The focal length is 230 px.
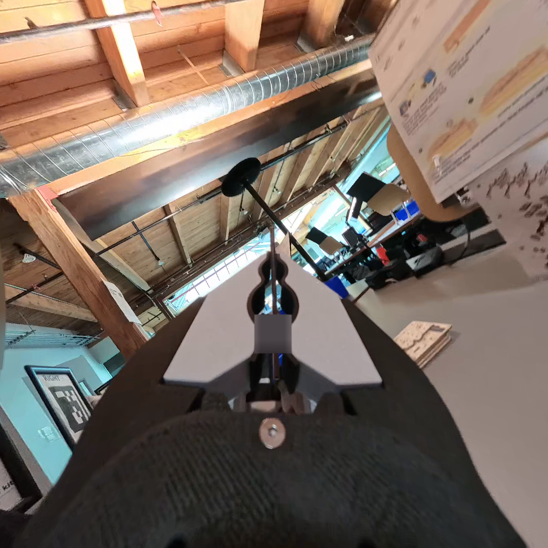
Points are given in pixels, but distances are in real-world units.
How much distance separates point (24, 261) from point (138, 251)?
180.3 cm

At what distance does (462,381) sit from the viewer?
262 mm

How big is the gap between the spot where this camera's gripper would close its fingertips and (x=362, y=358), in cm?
9.6

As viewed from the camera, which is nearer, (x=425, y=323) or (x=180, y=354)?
(x=180, y=354)

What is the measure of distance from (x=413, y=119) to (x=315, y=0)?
12.261 ft

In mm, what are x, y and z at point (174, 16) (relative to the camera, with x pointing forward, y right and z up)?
(2067, -892, 2310)

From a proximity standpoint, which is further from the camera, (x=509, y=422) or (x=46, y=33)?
(x=46, y=33)

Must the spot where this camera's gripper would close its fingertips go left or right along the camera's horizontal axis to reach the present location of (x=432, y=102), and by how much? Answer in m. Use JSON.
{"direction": "right", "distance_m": 0.264}

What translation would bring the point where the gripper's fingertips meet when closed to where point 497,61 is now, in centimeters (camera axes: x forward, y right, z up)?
(15.1, 29.6, 26.7)

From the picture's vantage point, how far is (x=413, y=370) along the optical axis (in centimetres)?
6.7

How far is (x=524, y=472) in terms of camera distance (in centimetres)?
16.3

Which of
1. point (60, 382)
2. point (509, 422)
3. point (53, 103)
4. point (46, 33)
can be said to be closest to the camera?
point (509, 422)

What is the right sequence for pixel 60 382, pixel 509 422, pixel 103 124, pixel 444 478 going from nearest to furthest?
pixel 444 478 → pixel 509 422 → pixel 60 382 → pixel 103 124

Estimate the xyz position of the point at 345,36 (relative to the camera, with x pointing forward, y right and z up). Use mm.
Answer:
(3420, 1059, 3526)

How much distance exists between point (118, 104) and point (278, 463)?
3137 millimetres

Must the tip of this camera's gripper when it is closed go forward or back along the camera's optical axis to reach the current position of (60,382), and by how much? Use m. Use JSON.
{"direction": "forward", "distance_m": 0.567}

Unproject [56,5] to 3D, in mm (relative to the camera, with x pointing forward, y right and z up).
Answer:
(1602, -1514, 1872)

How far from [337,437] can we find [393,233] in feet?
7.382

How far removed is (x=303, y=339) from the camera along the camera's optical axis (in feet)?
0.251

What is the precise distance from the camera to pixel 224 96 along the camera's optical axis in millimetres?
2119

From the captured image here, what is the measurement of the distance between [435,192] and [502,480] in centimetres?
38.6

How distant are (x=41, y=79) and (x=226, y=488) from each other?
3046mm

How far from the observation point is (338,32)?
11.155 ft

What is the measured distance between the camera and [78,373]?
13.090ft

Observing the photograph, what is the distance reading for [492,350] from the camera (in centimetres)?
26.8

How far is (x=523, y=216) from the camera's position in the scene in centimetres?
29.6

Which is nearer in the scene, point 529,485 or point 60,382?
point 529,485
